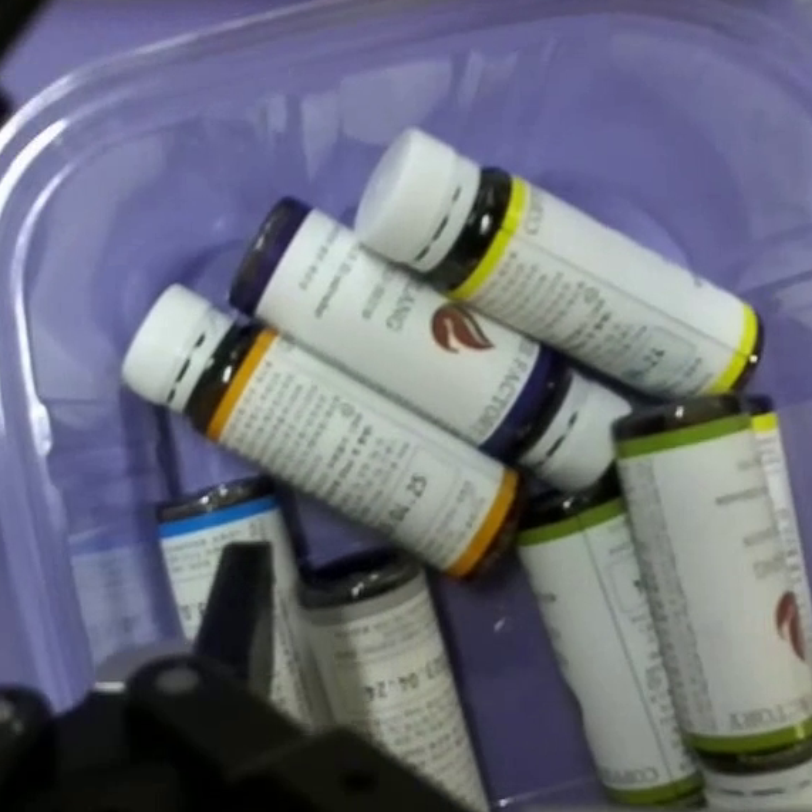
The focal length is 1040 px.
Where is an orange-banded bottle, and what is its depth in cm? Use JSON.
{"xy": [347, 445], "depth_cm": 18.6}
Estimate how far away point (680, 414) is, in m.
0.177
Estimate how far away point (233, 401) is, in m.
0.186
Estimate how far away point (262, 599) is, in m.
0.139
